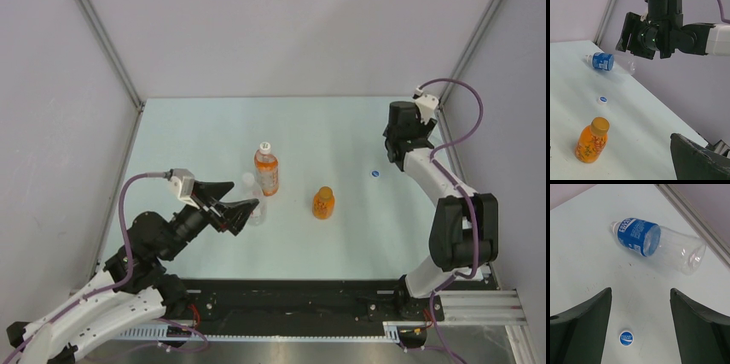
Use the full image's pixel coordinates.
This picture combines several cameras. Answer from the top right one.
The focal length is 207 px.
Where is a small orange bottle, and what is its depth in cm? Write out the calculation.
Position in the image: (593, 140)
Opposite edges: (580, 134), (605, 144)
Apparent size = √((605 - 580)² + (144 - 134)²) = 27 px
Physical size ≈ 6.0 cm
Distance = focal length × physical size / apparent size = 207 × 6.0 / 27 = 46.0 cm
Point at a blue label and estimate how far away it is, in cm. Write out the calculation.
Position in the image: (602, 62)
Opposite edges: (593, 60), (613, 62)
Apparent size = √((613 - 593)² + (62 - 60)²) = 20 px
Physical size ≈ 7.9 cm
Distance = focal length × physical size / apparent size = 207 × 7.9 / 20 = 81.8 cm
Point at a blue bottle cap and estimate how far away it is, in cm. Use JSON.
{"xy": [603, 99], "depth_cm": 68.5}
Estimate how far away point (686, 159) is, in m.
0.118
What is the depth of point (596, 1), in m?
0.868
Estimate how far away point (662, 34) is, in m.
0.446
